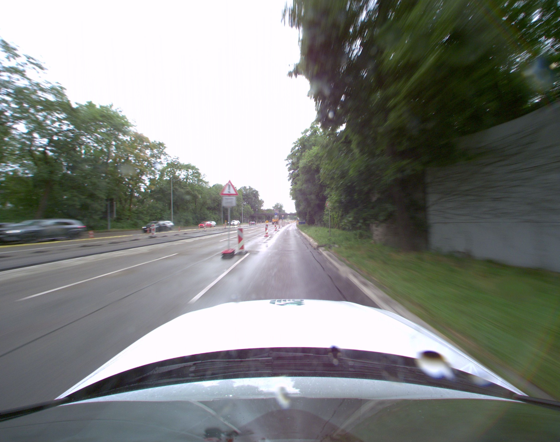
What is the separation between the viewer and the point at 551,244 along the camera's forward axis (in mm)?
5454

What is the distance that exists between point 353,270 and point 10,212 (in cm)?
3381

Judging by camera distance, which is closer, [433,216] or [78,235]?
[433,216]

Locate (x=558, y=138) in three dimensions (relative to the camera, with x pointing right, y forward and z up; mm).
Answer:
(6759, 5160, 1969)

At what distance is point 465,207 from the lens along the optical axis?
290 inches

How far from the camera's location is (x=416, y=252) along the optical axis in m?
6.54

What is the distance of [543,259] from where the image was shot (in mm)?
5618

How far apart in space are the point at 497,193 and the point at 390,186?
3101mm

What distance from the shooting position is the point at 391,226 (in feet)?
30.3

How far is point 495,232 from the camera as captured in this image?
672 centimetres

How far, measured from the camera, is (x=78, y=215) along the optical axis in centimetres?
2475

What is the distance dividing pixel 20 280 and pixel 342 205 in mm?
9849

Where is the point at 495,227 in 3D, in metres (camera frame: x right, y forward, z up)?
(6.79, 6.73, -0.25)

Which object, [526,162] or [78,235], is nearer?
[526,162]

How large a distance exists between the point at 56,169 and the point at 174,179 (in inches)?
992

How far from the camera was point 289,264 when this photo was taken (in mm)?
7300

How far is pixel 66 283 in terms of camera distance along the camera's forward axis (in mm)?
5241

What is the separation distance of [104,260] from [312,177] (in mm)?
27198

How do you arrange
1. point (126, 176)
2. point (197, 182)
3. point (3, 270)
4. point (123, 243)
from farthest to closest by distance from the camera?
point (197, 182)
point (126, 176)
point (123, 243)
point (3, 270)

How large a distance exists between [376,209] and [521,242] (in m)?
4.11

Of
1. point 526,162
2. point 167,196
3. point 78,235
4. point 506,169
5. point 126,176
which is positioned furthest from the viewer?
point 167,196

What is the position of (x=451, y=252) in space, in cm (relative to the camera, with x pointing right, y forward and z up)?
(594, 744, -116)

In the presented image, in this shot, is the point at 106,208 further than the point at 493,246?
Yes
